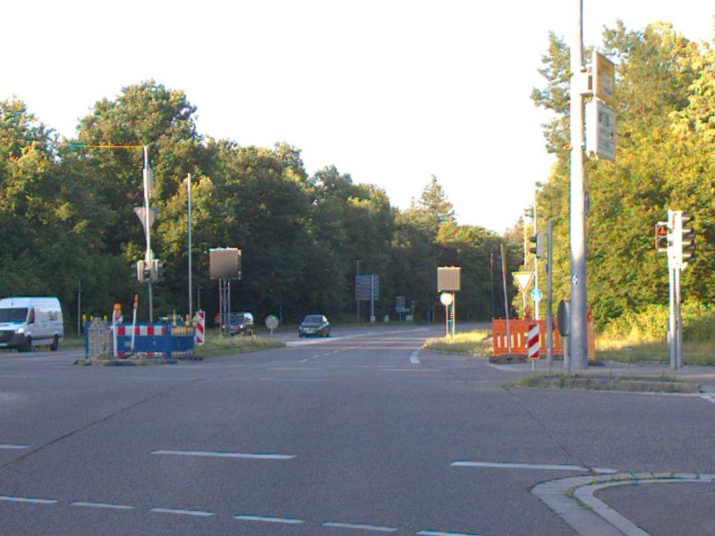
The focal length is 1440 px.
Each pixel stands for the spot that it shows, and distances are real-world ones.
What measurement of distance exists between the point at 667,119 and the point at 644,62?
3.42 metres

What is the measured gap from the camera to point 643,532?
9316mm

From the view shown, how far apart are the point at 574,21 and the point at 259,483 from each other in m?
24.3

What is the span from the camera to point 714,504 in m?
10.6

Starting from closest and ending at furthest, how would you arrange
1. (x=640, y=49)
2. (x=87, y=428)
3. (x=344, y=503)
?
(x=344, y=503) → (x=87, y=428) → (x=640, y=49)

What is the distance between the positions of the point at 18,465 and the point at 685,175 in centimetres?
5092

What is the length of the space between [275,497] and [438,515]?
5.03 ft

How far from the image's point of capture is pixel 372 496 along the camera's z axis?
10974 mm

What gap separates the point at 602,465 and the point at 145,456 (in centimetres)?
439

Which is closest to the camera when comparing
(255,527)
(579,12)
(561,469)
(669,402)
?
(255,527)

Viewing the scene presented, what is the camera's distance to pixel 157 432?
1626 cm

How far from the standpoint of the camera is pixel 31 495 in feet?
37.1

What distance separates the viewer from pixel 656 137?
64.4 m

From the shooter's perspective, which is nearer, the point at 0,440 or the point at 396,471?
the point at 396,471

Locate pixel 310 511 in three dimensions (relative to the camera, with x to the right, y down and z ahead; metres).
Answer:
(-0.34, 1.66, 10.30)

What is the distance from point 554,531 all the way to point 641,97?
70.6 meters

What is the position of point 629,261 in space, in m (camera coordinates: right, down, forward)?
(11.37, -0.25, 60.38)

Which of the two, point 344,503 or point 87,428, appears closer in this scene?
point 344,503

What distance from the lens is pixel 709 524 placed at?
9.75 m

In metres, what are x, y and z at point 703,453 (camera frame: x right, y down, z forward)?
(3.33, 1.69, 13.84)

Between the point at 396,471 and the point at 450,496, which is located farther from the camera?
the point at 396,471

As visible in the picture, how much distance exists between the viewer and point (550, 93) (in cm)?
7958

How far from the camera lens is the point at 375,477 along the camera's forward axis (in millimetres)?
12129
